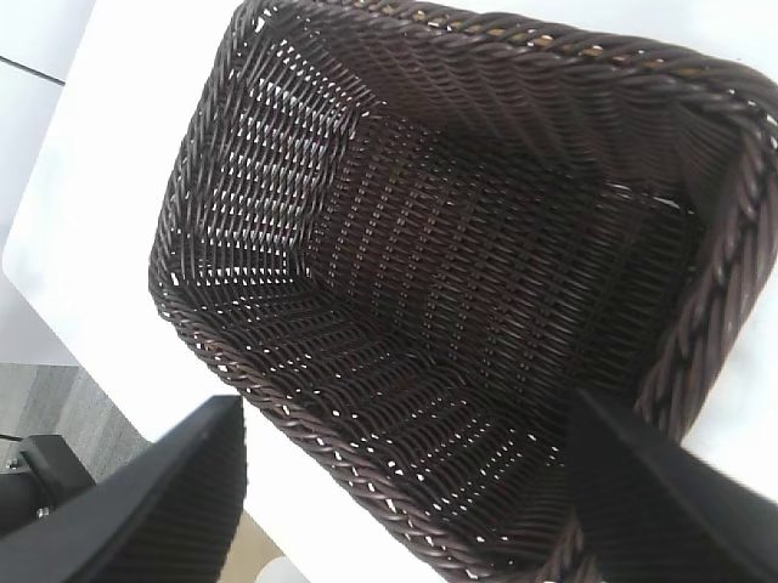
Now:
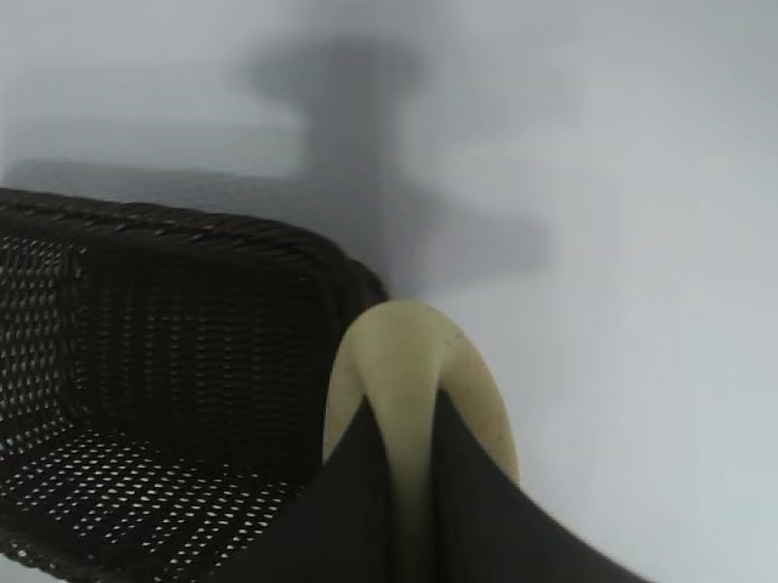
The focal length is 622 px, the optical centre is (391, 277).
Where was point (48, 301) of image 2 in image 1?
[317, 151]
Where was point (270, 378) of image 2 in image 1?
[523, 296]
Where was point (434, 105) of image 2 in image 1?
out of view
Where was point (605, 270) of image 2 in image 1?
out of view
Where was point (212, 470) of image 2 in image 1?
[421, 368]
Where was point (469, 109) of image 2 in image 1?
out of view
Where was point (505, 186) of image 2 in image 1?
out of view
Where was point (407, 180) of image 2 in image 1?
out of view
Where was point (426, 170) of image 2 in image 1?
out of view
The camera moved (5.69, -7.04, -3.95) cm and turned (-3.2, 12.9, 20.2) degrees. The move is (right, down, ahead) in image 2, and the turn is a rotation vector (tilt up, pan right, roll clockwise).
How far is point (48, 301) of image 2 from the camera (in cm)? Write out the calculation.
Match in image 1: (317, 151)
Lens distortion: small
Without the rotation = (317, 151) rotated by (3.2, -12.9, -20.2) degrees = (120, 168)
Shift in y = 168 - 301 = -133 px
Pixels from centre = 168 - 277 = -109 px
Depth = (focal length × move down - pixels from centre × move ahead) / shift = (622 × (-7.04) - (-109) × (-3.95)) / (-133) = (-4378.88 - 430.55) / (-133) = -4809.43 / (-133) = 36.2 cm
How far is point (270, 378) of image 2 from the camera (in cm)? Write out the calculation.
Match in image 1: (523, 296)
Lens distortion: small
Without the rotation = (523, 296) rotated by (3.2, -12.9, -20.2) degrees = (376, 240)
Shift in y = 240 - 378 = -138 px
Pixels from centre = 240 - 277 = -37 px
Depth = (focal length × move down - pixels from centre × move ahead) / shift = (622 × (-7.04) - (-37) × (-3.95)) / (-138) = (-4378.88 - 146.15) / (-138) = -4525.03 / (-138) = 32.8 cm
